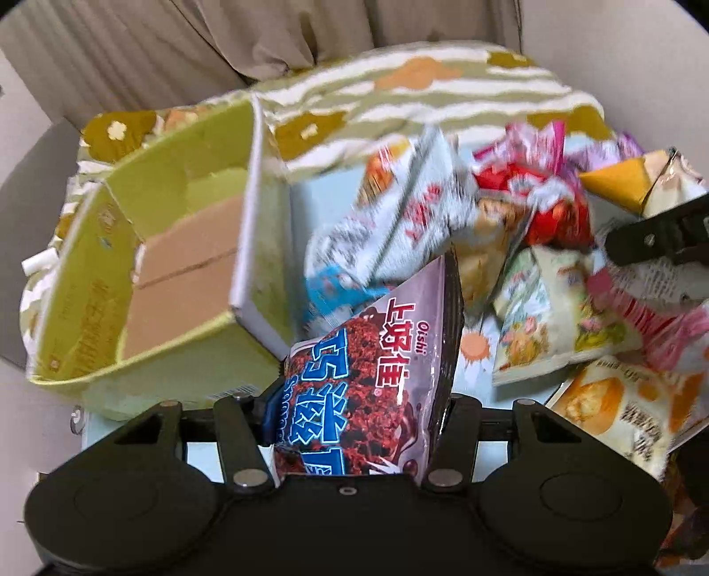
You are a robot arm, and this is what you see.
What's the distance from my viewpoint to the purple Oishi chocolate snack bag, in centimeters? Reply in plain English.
The camera sees the purple Oishi chocolate snack bag at a depth of 10.0 centimetres.

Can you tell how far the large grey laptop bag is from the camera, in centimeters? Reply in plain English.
I can't spot any large grey laptop bag.

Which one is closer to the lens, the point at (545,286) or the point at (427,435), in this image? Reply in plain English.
Looking at the point at (545,286) and the point at (427,435), what sits nearer the lens is the point at (427,435).

